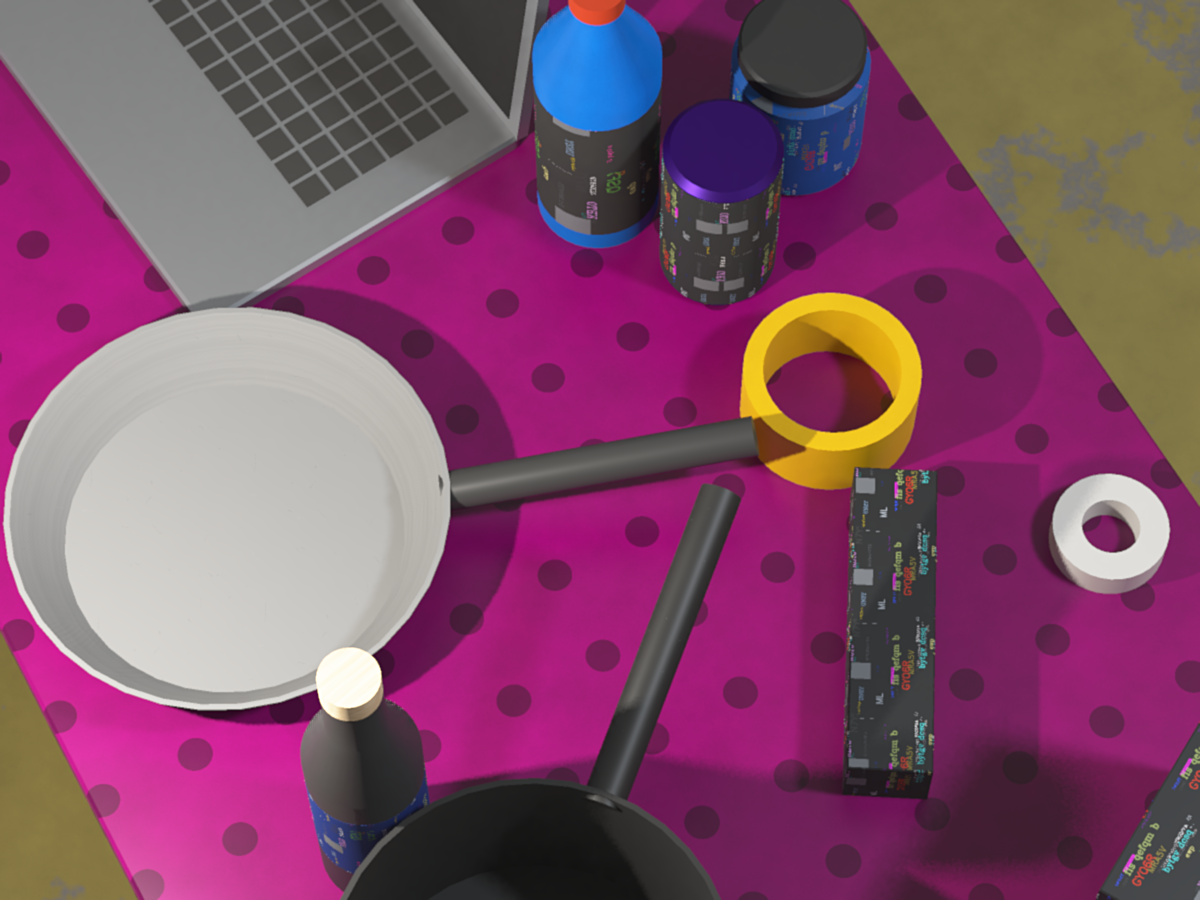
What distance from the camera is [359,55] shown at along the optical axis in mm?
2031

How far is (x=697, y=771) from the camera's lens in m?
1.844

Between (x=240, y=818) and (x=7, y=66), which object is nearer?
(x=240, y=818)

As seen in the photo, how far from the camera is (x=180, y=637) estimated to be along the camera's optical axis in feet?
6.153

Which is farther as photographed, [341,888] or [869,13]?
[869,13]

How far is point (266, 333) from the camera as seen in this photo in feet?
6.313

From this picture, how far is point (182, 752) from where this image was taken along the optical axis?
6.069 ft

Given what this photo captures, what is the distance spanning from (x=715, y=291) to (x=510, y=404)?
132 mm

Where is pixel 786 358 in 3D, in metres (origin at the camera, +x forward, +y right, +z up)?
(1.949, 0.105, 0.051)

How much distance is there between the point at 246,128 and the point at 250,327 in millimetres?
147

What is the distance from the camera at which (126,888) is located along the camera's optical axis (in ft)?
8.736

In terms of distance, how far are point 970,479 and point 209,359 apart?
16.84 inches

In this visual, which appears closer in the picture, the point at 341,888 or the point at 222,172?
the point at 341,888

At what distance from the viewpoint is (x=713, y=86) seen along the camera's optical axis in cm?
203.6

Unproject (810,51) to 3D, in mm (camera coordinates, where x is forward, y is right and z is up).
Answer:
(1919, 116, 220)

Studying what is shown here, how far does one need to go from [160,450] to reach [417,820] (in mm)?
320

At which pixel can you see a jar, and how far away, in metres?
(806, 84), 1.910 metres

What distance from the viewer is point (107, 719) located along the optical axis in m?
1.859
